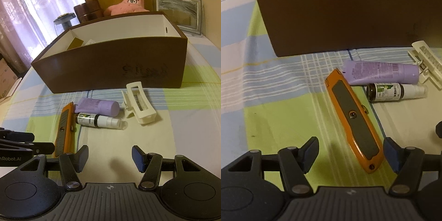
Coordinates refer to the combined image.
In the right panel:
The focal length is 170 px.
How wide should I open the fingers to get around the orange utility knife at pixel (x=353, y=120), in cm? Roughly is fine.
3 cm
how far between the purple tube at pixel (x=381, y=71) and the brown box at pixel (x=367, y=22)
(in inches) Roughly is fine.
3 in
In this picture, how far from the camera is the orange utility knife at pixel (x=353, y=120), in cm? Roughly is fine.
20 cm
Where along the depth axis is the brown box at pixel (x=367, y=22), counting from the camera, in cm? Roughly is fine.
22 cm
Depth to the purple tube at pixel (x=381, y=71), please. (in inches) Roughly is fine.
9 in
